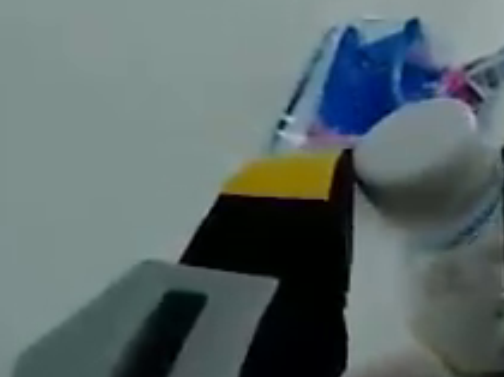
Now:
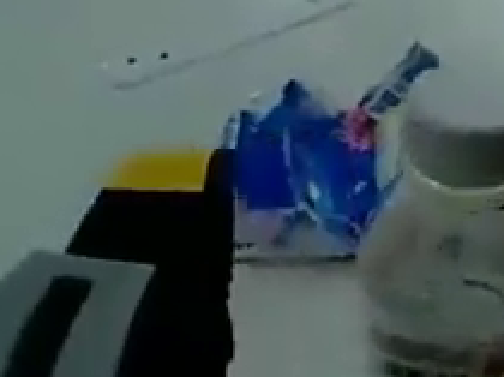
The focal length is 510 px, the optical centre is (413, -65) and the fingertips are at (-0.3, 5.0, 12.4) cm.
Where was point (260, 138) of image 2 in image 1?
[362, 59]
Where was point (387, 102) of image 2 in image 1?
[488, 79]
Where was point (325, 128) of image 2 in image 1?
[423, 77]
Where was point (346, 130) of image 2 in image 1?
[443, 89]
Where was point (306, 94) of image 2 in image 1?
[420, 37]
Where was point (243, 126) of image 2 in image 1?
[345, 40]
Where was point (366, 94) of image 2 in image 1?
[471, 62]
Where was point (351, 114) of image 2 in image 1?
[452, 74]
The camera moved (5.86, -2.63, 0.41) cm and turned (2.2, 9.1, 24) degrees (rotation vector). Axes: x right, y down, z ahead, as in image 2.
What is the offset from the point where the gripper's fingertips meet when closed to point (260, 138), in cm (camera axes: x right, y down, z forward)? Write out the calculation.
Same point in image 1: (362, 59)
Lens distortion: too large to triangulate
Depth by eye: about 31.8 cm
Right of the camera: about -10.5 cm
Down from the camera: about 13.8 cm
From the fingertips = (right, down, depth) - fingertips = (-10.5, 13.8, 31.8) - (-0.3, 5.0, 12.4) = (-10.2, 8.8, 19.4) cm
Is that point where the fingertips would close? no
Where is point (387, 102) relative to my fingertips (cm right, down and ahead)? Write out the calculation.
Same point in image 1: (488, 79)
Lens distortion: small
Corrected for the turn = (488, 79) rotated by (-2.2, -9.1, -24) degrees = (465, 71)
Shift in x = 465 - 387 = 78 px
Pixels from centre = 465 - 413 = 52 px
Depth = (focal length * move right - pixels from centre * move ahead) / shift = (510 * 5.86 - 52 * 0.41) / 78 = (2988.6 - 21.32) / 78 = 2967.28 / 78 = 38.0 cm
Right of the camera: about -2.0 cm
Down from the camera: about 12.9 cm
From the fingertips = (right, down, depth) - fingertips = (-2.0, 12.9, 38.0) - (-0.3, 5.0, 12.4) = (-1.7, 7.9, 25.6) cm
Is that point where the fingertips would close? no
